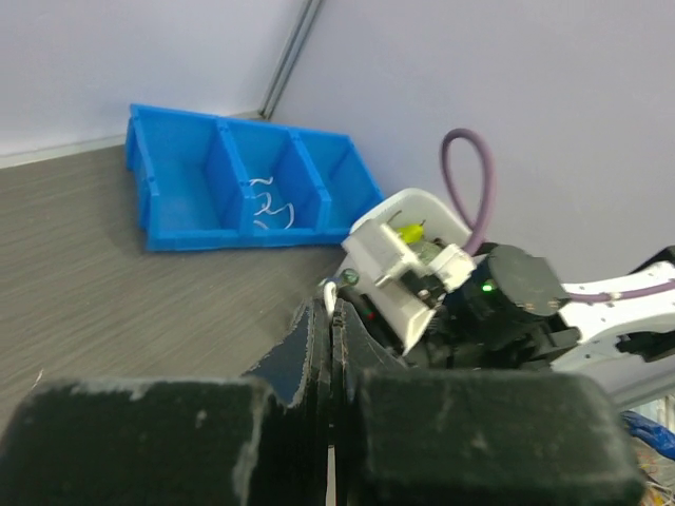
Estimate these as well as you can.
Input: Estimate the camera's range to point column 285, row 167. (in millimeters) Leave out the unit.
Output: 851
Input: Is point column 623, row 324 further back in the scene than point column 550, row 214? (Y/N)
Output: N
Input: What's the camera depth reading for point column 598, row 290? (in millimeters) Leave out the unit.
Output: 380
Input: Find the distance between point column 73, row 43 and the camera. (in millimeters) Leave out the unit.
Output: 597
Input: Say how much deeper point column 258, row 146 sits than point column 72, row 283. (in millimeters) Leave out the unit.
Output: 267
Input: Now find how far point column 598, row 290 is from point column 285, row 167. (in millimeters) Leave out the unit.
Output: 625
